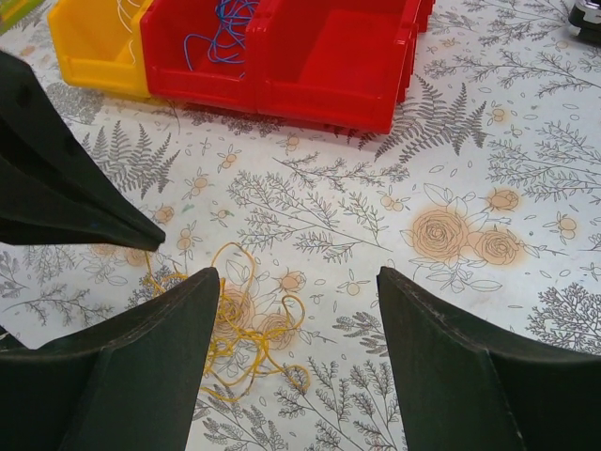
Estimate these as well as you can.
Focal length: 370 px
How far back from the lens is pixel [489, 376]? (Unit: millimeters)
63 millimeters
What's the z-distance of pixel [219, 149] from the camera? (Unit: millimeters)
355 millimeters
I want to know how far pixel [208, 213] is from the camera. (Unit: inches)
12.9 inches
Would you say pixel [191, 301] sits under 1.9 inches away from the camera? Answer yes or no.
no
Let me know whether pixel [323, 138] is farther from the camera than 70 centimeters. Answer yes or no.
no
